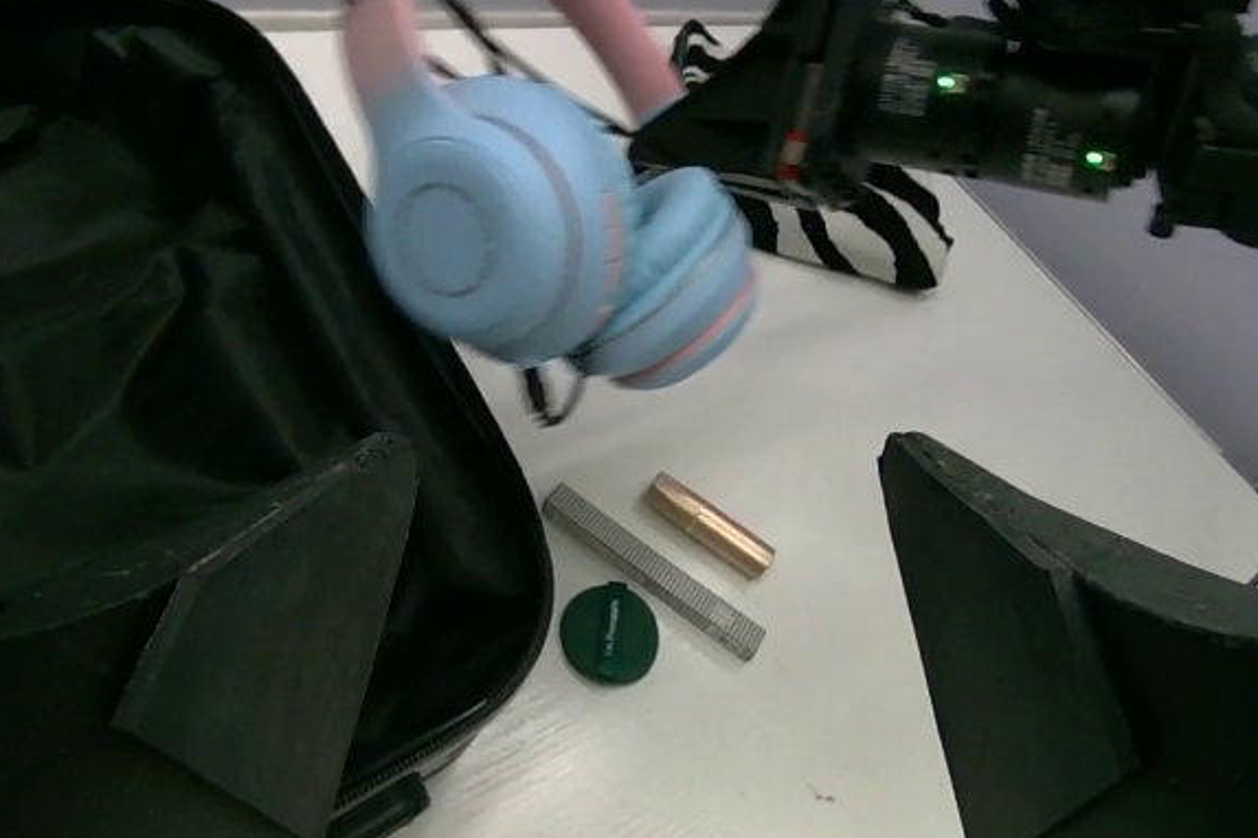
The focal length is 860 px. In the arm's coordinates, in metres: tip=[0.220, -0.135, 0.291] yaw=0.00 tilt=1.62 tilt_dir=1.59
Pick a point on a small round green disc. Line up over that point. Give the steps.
Small round green disc: at (609, 621)
Going straight down, the gripper lands at: (418, 831)
Offset right in the picture ≈ 0.074 m
Offset up in the picture ≈ 0.100 m
Picture right, in the arm's axes = (cos(yaw), sin(yaw)) = (cos(0.00), sin(0.00)) = (1.000, 0.000)
Picture up, in the arm's axes = (-sin(yaw), cos(yaw)) = (0.000, 1.000)
Move = offset right × picture right + offset up × picture up = 0.074 × (1.000, 0.000) + 0.100 × (0.000, 1.000) = (0.074, 0.100) m
Goal = tip + move = (0.220, -0.135) + (0.074, 0.100) = (0.294, -0.035) m
Distance to move = √(0.074² + 0.100²) = 0.124 m
Lined up to begin with (within 0.02 m)? 0.124 ≥ 0.02, so no
